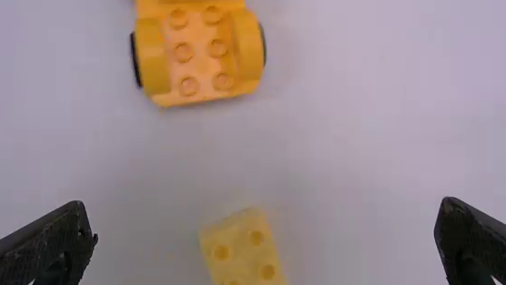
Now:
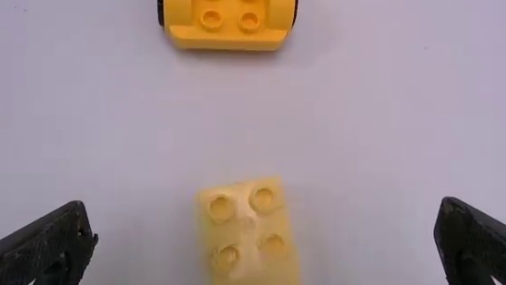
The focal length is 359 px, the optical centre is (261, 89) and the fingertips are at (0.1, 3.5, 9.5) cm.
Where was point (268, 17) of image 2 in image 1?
[240, 71]
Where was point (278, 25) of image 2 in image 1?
[250, 76]
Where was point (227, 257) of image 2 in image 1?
out of view
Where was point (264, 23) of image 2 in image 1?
[237, 77]
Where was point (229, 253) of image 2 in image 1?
[234, 284]
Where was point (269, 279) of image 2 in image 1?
out of view
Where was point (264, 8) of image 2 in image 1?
[235, 62]
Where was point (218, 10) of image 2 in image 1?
[193, 73]
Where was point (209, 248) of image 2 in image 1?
[218, 281]
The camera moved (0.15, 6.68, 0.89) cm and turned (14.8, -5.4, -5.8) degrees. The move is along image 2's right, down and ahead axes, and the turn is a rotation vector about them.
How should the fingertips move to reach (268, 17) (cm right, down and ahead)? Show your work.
Same point in image 1: (240, 71)
Lens distortion: small
With the camera's turn undone = (240, 71) rotated by (-14.8, 5.4, 5.8) degrees = (271, 164)
Parallax in y = 164 - 17 = 147 px
Pixels from centre = 164 - 89 = 75 px
Depth = (focal length * move down - pixels from centre * move ahead) / parallax = (359 * 6.68 - 75 * 0.89) / 147 = (2398.12 - 66.75) / 147 = 2331.37 / 147 = 15.9 cm
Right of the camera = (x - centre x) * depth / focal length = (268 - 261) * 15.9 / 359 = 0.3 cm
Down from the camera = (y - centre y) * depth / focal length = (17 - 89) * 15.9 / 359 = -3.2 cm
From the fingertips = (right, down, depth) - fingertips = (0.3, -3.2, 15.9) - (0.1, 3.5, 9.5) = (0.2, -6.7, 6.4) cm
Between the fingers? no
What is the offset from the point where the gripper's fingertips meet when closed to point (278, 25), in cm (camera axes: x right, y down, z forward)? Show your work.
Same point in image 1: (250, 76)
Lens distortion: small
With the camera's turn undone = (250, 76) rotated by (-14.8, 5.4, 5.8) degrees = (281, 171)
Parallax in y = 171 - 25 = 146 px
Pixels from centre = 171 - 89 = 82 px
Depth = (focal length * move down - pixels from centre * move ahead) / parallax = (359 * 6.68 - 82 * 0.89) / 146 = (2398.12 - 72.98) / 146 = 2325.14 / 146 = 15.9 cm
Right of the camera = (x - centre x) * depth / focal length = (278 - 261) * 15.9 / 359 = 0.8 cm
Down from the camera = (y - centre y) * depth / focal length = (25 - 89) * 15.9 / 359 = -2.8 cm
From the fingertips = (right, down, depth) - fingertips = (0.8, -2.8, 15.9) - (0.1, 3.5, 9.5) = (0.7, -6.3, 6.4) cm
Between the fingers? no
